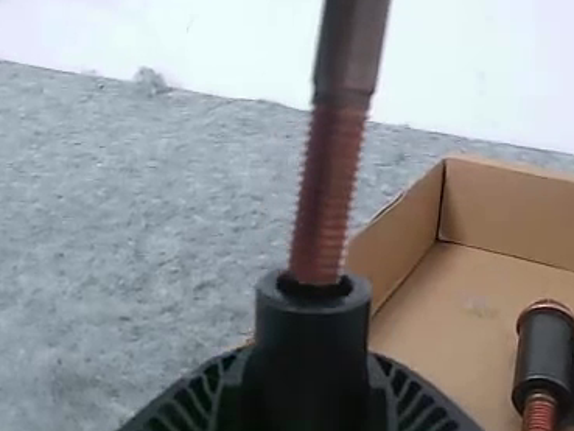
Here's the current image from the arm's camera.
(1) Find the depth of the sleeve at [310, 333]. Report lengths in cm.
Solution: about 10.3 cm
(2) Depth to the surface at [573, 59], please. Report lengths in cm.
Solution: about 39.2 cm
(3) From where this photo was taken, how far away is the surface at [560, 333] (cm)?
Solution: about 21.7 cm
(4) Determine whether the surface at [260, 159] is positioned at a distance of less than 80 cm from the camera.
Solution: yes
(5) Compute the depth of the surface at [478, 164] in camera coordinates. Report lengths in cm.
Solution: about 28.0 cm
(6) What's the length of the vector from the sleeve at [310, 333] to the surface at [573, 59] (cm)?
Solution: about 34.8 cm
